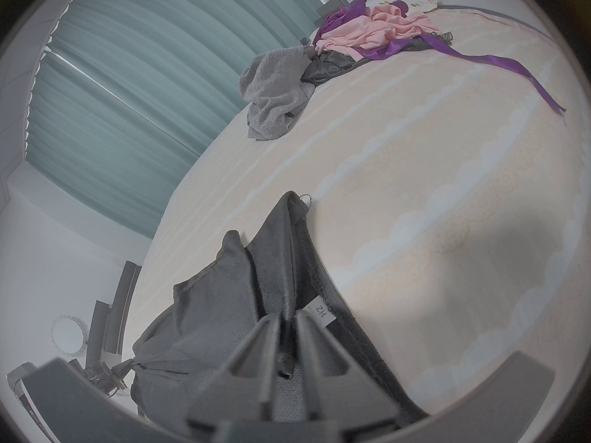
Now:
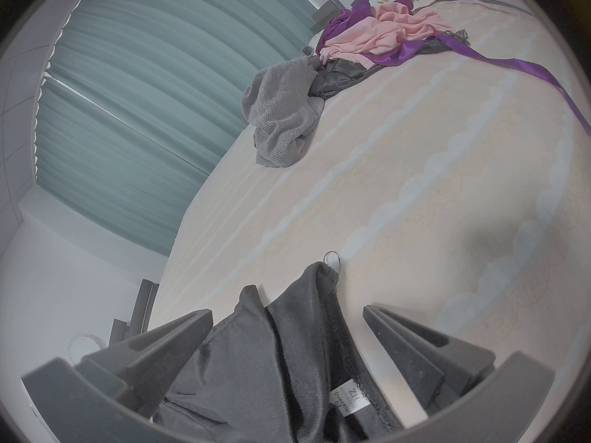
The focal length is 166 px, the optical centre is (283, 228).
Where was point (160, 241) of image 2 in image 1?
[146, 223]
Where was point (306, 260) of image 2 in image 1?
hidden
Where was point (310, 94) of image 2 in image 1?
[302, 80]
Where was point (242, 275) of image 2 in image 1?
[226, 229]
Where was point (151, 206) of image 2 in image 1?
[139, 186]
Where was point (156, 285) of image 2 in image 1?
[139, 267]
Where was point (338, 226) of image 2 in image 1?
[312, 176]
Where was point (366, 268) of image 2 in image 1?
[332, 202]
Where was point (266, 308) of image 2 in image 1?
[245, 247]
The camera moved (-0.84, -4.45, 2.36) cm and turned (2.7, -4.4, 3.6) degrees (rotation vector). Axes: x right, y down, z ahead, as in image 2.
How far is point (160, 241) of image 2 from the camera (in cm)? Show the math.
Same point in image 1: (146, 223)
Lens distortion: too large to triangulate
Depth by eye ≈ 208.5 cm
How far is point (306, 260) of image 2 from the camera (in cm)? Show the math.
Same point in image 1: hidden, so can't triangulate
Depth by eye ≈ 14.5 cm
